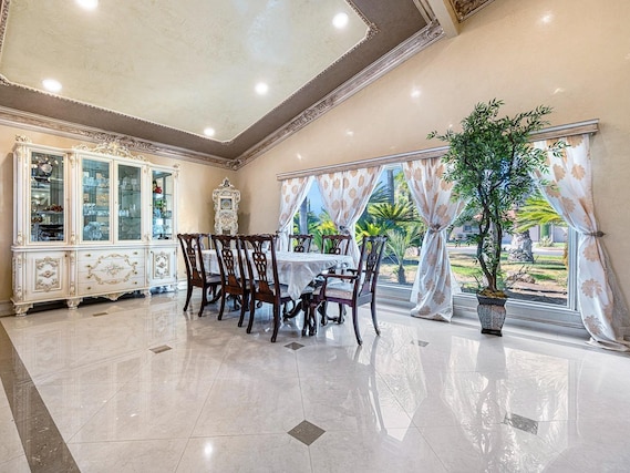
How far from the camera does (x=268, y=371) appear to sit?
219 centimetres

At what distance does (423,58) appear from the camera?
3902 millimetres

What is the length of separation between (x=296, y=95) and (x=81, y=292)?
421 cm

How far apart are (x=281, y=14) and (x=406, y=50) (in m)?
1.77

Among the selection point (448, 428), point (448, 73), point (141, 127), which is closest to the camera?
point (448, 428)

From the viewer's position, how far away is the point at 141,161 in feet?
14.7

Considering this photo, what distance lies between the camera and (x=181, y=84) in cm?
384

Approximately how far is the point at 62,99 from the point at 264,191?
127 inches

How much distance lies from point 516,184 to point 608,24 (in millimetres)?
1702

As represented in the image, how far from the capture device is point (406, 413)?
1726 mm

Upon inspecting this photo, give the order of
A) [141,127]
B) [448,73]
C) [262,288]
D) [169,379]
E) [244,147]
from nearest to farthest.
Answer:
1. [169,379]
2. [262,288]
3. [448,73]
4. [141,127]
5. [244,147]

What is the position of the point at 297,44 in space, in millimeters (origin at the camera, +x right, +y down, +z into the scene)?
(-229, -2365, 3582)

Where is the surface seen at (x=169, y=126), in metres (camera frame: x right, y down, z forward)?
(-2.39, -1.80, 4.65)

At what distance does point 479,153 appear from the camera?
297 centimetres

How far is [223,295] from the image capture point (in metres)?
3.41

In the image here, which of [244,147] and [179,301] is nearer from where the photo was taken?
[179,301]

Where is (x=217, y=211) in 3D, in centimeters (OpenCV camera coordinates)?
(-189, -49, 550)

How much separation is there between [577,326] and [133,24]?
5.47 metres

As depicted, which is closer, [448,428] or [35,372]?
[448,428]

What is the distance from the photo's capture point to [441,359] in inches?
98.8

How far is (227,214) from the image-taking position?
18.2ft

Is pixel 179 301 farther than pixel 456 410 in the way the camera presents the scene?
Yes

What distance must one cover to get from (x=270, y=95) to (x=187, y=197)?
2497mm
